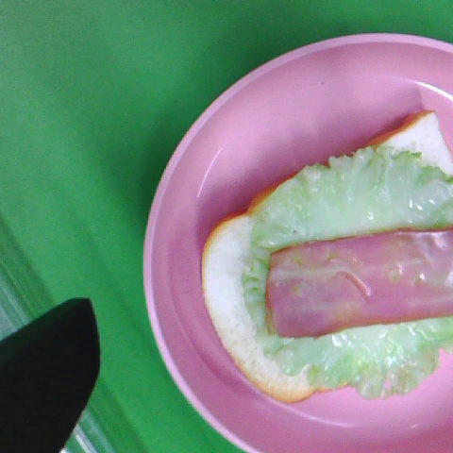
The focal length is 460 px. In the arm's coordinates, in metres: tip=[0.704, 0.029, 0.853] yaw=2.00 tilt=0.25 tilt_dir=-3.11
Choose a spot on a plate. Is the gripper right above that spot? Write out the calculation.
Plate: at (315, 103)
Where the gripper would land: (261, 252)
Offset right in the picture ≈ 0.026 m
Offset up in the picture ≈ 0.066 m
Picture right, in the arm's axes = (cos(yaw), sin(yaw)) = (cos(2.00), sin(2.00)) = (-0.416, 0.909)
Picture up, in the arm's axes = (-sin(yaw), cos(yaw)) = (-0.909, -0.416)
Move = offset right * picture right + offset up * picture up = 0.026 * (-0.416, 0.909) + 0.066 * (-0.909, -0.416) = (-0.071, -0.004) m
New position = tip + move = (0.704, 0.029) + (-0.071, -0.004) = (0.633, 0.025) m
Length of the move = sqrt((-0.071)^2 + (-0.004)^2) = 0.071 m
Lined up (within 0.02 m)? 0.071 >= 0.02, so no
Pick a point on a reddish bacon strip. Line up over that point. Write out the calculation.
Reddish bacon strip: at (398, 276)
Where the gripper would land: (261, 252)
Offset right in the picture ≈ 0.062 m
Offset up in the picture ≈ -0.011 m
Picture right, in the arm's axes = (cos(yaw), sin(yaw)) = (cos(2.00), sin(2.00)) = (-0.416, 0.909)
Picture up, in the arm's axes = (-sin(yaw), cos(yaw)) = (-0.909, -0.416)
Move = offset right * picture right + offset up * picture up = 0.062 * (-0.416, 0.909) + (-0.011) * (-0.909, -0.416) = (-0.016, 0.061) m
New position = tip + move = (0.704, 0.029) + (-0.016, 0.061) = (0.688, 0.090) m
Length of the move = sqrt((-0.016)^2 + 0.061^2) = 0.063 m
Lined up to begin with (within 0.02 m)? 0.063 >= 0.02, so no
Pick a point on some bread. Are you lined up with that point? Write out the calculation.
Bread: at (420, 136)
Where the gripper would land: (261, 252)
Offset right in the picture ≈ 0.071 m
Offset up in the picture ≈ 0.052 m
Picture right, in the arm's axes = (cos(yaw), sin(yaw)) = (cos(2.00), sin(2.00)) = (-0.416, 0.909)
Picture up, in the arm's axes = (-sin(yaw), cos(yaw)) = (-0.909, -0.416)
Move = offset right * picture right + offset up * picture up = 0.071 * (-0.416, 0.909) + 0.052 * (-0.909, -0.416) = (-0.077, 0.043) m
New position = tip + move = (0.704, 0.029) + (-0.077, 0.043) = (0.627, 0.072) m
Length of the move = sqrt((-0.077)^2 + 0.043^2) = 0.088 m
Lined up (within 0.02 m)? 0.088 >= 0.02, so no
